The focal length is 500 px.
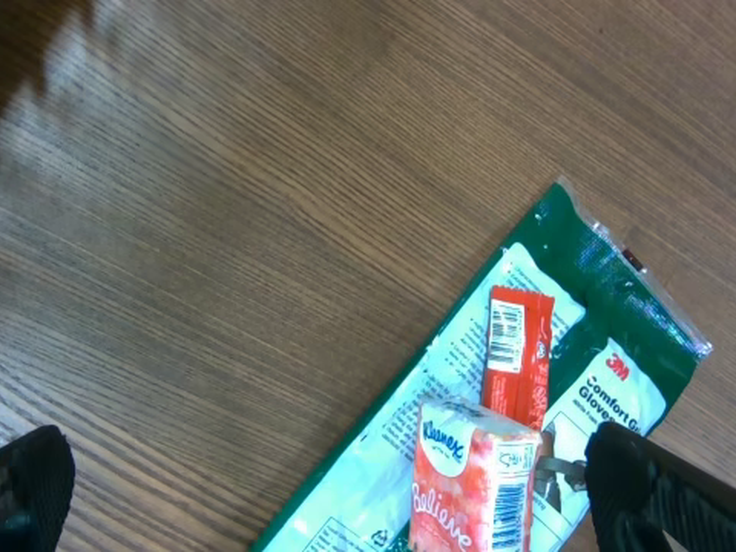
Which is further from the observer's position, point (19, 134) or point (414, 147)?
point (414, 147)

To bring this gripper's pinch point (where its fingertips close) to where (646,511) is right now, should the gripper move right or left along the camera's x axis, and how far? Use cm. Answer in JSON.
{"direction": "right", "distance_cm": 5.0}

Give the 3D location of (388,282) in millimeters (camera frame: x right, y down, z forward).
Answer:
(9, 3, 245)

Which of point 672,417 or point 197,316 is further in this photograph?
point 672,417

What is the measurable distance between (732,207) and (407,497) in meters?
0.25

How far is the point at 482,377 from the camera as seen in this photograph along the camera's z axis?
0.24 metres

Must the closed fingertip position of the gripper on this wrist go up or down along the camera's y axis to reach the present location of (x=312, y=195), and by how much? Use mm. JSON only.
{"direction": "up", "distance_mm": 72}

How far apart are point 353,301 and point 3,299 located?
0.15 metres

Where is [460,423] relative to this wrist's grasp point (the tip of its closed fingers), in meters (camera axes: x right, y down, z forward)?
(0.045, 0.026, 0.109)

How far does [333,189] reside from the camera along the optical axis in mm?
237

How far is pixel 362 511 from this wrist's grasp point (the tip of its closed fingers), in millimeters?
156

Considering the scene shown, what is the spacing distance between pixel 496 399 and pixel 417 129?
135 mm

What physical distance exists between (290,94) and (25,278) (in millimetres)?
143

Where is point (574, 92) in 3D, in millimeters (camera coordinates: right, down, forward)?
(109, -98, 273)

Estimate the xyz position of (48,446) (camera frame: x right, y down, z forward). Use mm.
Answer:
(-55, 29, 81)

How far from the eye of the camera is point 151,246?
0.21 metres

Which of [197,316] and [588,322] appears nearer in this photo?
[197,316]

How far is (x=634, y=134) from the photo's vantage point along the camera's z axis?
28.4 centimetres

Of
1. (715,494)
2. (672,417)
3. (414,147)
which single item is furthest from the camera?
(672,417)

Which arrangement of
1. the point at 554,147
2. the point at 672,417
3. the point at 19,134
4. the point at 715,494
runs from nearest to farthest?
the point at 715,494, the point at 19,134, the point at 554,147, the point at 672,417

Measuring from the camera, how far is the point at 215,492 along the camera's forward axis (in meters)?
0.23

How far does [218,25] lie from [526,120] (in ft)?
0.53

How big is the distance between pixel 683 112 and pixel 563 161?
83mm

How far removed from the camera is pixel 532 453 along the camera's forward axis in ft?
0.64

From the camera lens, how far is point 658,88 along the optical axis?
288 millimetres

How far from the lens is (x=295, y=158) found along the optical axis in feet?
0.76

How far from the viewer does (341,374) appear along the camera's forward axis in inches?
9.42
